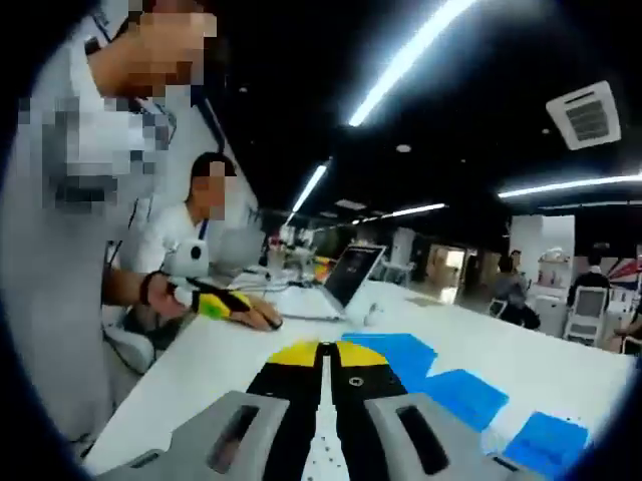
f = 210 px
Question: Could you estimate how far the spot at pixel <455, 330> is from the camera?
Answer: 59.4 centimetres

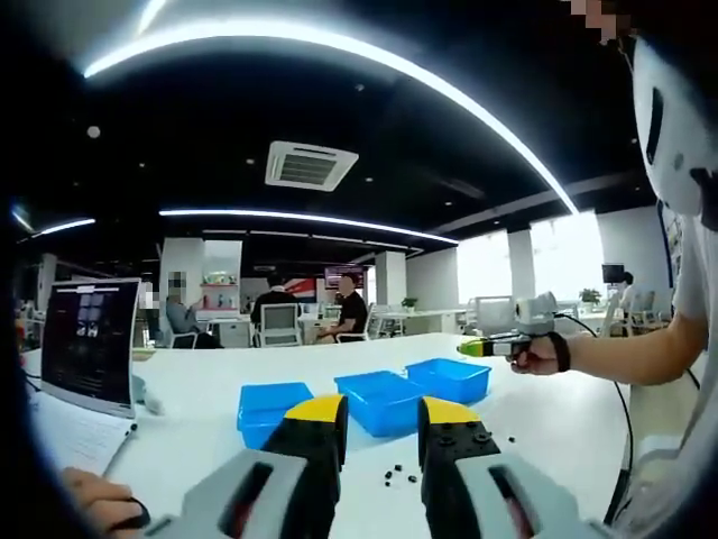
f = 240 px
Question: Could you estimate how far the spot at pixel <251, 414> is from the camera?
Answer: 33.6 centimetres

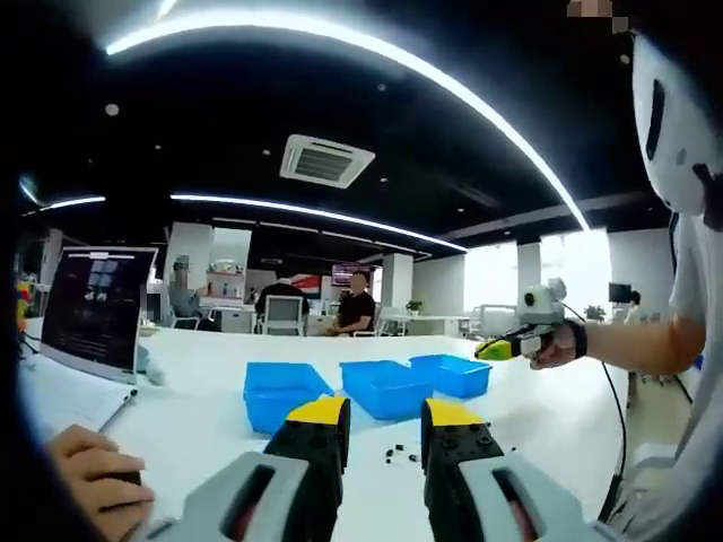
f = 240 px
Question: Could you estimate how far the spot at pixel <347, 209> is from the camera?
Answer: 397.0 centimetres

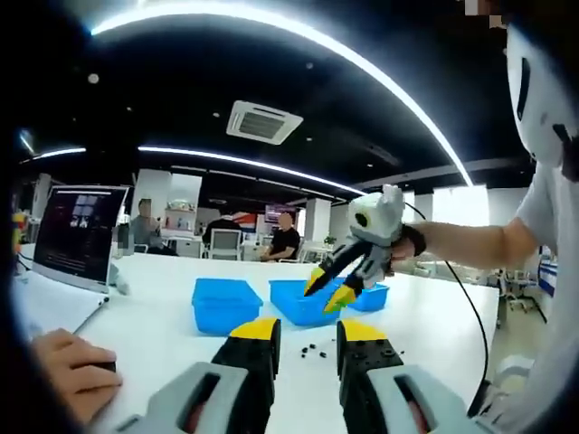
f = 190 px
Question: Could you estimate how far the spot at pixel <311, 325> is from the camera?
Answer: 33.7 centimetres

